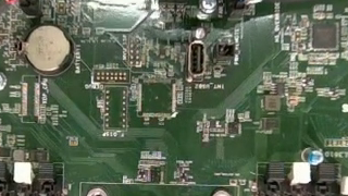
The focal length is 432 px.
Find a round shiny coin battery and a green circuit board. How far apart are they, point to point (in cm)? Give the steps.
Round shiny coin battery: pixel (48, 49), depth ≈ 18.8 cm
Green circuit board: pixel (151, 127), depth ≈ 19.4 cm
Difference across the image ≈ 5.7 cm
Depth difference = 19.4 − 18.8 = 0.6 cm
Straight-line distance = √(difference across the image² + depth difference²) = √(5.7² + 0.6²) = 5.7 cm
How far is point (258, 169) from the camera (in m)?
0.192
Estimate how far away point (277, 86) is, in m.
0.191
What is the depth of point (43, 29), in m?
0.188
